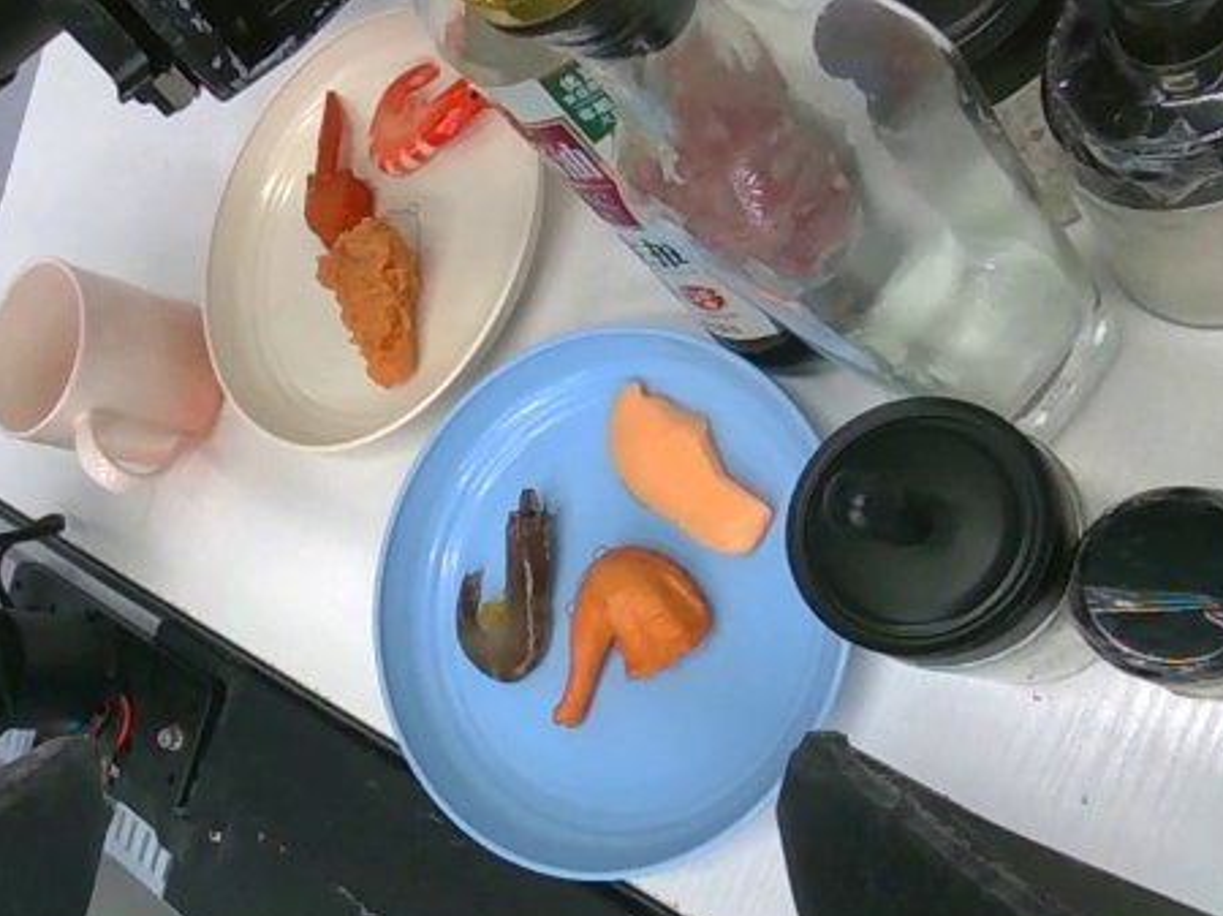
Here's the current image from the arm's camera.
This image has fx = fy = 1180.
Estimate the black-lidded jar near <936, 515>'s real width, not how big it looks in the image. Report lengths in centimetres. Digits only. 6.3
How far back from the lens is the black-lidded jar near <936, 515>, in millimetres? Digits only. 267
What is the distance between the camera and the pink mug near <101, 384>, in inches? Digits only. 21.3
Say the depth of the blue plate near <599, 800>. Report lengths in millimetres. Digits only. 434
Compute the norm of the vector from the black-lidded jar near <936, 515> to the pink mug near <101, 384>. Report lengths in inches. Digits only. 15.6
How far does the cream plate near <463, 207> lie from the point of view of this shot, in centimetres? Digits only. 50.7
